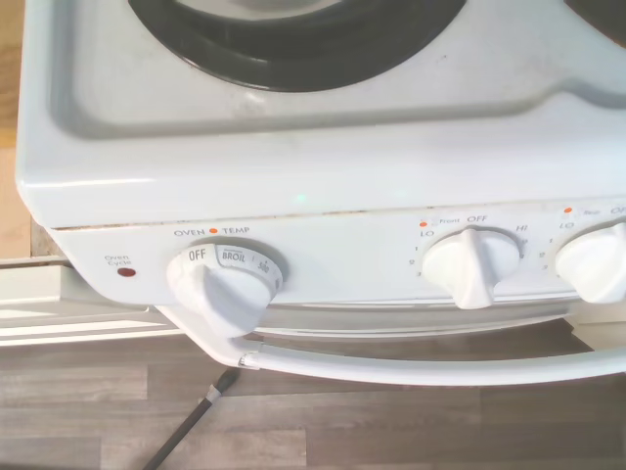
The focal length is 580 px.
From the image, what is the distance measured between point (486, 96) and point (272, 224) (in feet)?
0.391

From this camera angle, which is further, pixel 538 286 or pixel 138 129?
pixel 538 286

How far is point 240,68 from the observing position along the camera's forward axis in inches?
11.09

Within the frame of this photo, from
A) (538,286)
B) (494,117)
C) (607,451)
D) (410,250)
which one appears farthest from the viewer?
(607,451)

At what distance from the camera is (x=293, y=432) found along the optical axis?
1138mm

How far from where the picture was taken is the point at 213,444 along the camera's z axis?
113.8cm

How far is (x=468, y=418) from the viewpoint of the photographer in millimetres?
1131

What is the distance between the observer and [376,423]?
1.136 m

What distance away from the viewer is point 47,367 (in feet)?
3.876

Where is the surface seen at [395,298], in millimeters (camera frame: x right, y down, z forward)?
(45, 36, 356)

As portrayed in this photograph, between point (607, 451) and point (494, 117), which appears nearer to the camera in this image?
point (494, 117)

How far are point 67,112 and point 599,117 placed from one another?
0.805ft

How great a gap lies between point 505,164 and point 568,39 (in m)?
0.072

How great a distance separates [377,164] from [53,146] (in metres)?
0.148

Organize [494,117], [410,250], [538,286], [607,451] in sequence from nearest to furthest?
1. [494,117]
2. [410,250]
3. [538,286]
4. [607,451]

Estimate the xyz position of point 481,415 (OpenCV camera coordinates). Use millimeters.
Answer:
(307, 339, 1131)

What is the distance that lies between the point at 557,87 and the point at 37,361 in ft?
3.857

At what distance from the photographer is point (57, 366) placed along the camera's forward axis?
1182 mm

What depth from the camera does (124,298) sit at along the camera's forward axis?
0.345 metres

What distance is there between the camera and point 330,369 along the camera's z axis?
1.286 feet

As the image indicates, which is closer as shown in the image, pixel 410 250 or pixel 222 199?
pixel 222 199

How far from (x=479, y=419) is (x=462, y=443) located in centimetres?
5.6

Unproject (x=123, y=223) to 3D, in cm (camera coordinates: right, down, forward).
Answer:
(-9.7, -0.7, 29.0)
